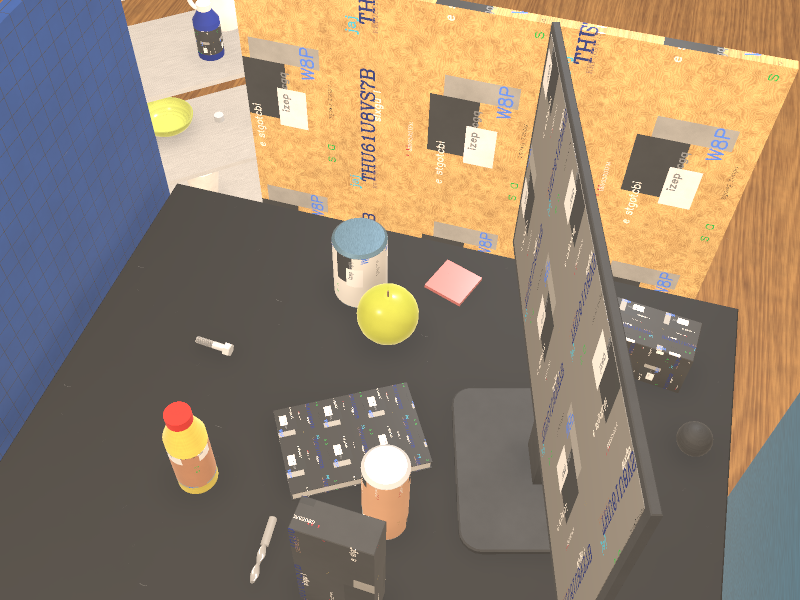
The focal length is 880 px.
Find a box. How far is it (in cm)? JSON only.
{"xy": [337, 552], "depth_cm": 83.5}
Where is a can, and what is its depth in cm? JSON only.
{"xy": [358, 258], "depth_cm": 113.9}
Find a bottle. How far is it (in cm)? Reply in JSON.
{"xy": [189, 449], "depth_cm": 96.8}
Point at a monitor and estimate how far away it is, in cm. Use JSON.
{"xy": [565, 384], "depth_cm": 82.0}
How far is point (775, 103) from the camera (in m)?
1.314
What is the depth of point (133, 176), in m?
1.281
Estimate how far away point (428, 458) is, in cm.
106.3
